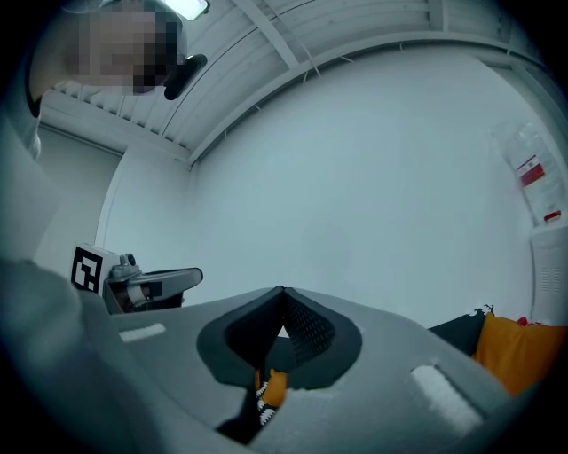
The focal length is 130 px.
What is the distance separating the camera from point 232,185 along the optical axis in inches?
43.86

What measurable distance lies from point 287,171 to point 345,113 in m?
0.569

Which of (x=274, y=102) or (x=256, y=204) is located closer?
(x=256, y=204)

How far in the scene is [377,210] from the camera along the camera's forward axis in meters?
0.533

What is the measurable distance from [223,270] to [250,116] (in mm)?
1623

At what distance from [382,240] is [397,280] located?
0.181 meters

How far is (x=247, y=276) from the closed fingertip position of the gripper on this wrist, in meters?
0.833

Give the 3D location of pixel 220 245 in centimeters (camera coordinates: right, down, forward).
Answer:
(-53.7, 17.8, 105.0)

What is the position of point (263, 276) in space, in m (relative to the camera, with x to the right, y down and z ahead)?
(-0.133, 0.320, 0.781)

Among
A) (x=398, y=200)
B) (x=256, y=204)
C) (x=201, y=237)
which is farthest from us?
(x=201, y=237)

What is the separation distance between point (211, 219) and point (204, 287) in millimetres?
657

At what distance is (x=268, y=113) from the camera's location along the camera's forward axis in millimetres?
1102

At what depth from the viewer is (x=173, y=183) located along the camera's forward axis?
1422 millimetres

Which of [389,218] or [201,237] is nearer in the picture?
[389,218]

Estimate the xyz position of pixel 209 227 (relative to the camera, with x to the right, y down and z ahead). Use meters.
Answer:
(-0.720, 0.034, 1.189)

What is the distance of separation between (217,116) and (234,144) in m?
0.514

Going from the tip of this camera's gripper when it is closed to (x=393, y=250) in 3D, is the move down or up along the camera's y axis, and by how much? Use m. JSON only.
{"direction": "down", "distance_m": 0.059}

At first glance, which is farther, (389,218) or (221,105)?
(221,105)

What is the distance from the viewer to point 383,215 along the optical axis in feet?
1.687

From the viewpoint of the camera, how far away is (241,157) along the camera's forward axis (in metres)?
1.143

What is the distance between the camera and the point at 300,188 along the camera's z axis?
766 millimetres

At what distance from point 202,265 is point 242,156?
1.105 meters

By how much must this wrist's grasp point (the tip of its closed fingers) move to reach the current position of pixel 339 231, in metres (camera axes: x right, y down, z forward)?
(0.266, -0.015, 0.503)

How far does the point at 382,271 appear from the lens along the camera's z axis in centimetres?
47.4

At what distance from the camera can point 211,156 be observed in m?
1.526

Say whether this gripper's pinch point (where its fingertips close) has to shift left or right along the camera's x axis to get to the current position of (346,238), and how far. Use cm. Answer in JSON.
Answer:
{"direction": "right", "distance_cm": 29.2}

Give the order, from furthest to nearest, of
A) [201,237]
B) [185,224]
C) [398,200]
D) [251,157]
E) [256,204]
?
[185,224] > [201,237] > [251,157] > [256,204] > [398,200]
